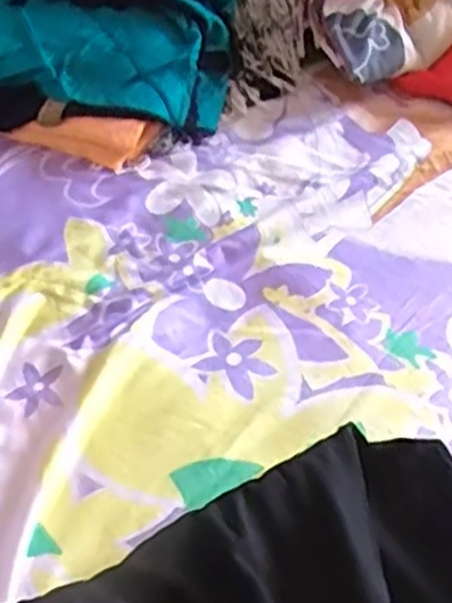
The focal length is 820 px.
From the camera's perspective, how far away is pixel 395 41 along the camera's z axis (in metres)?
0.759

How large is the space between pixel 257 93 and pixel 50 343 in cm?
33.6

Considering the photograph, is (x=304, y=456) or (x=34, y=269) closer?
(x=304, y=456)

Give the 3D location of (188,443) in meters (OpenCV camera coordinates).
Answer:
(-0.024, 0.092, 0.527)

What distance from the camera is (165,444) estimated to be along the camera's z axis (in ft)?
1.726

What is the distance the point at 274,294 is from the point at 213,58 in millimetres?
250

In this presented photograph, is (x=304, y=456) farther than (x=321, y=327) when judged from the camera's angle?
No

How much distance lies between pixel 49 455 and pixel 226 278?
0.198m

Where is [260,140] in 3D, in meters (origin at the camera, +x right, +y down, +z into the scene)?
(0.030, -0.143, 0.733)

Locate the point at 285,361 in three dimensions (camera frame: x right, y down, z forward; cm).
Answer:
(4.1, 4.2, 56.9)

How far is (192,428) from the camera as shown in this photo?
0.535 meters

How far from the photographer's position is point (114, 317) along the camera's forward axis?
58.3cm

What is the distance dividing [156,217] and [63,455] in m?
0.232

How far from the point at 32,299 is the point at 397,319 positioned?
267 mm

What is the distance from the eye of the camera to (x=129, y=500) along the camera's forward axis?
0.493 metres

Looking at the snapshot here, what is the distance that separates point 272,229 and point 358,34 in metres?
0.222

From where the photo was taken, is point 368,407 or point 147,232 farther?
point 147,232

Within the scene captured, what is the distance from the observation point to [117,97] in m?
0.700

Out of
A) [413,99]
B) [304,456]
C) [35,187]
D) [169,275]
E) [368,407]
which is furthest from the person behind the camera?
[413,99]

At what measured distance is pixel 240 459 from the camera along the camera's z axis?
523 millimetres

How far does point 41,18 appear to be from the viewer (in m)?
0.722

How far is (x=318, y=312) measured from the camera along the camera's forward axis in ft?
1.989

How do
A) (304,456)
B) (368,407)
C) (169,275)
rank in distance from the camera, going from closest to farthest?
1. (304,456)
2. (368,407)
3. (169,275)
